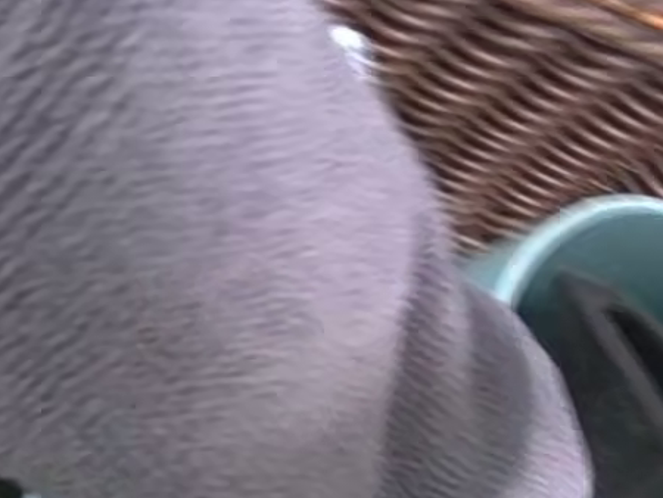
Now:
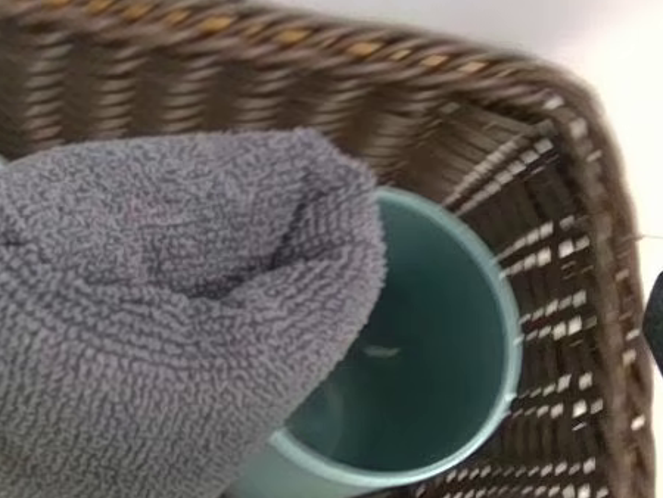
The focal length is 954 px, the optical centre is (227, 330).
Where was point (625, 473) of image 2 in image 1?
out of view
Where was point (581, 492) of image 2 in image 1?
out of view
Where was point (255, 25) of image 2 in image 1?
out of view
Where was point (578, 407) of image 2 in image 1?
out of view
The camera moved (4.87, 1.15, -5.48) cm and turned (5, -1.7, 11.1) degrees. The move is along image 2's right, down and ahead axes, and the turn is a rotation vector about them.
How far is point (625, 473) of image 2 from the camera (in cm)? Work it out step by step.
Match in image 1: out of view, so can't triangulate
Depth by eye ≈ 24.6 cm
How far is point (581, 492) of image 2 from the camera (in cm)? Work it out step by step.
Match in image 1: out of view, so can't triangulate
Depth by eye ≈ 25.9 cm
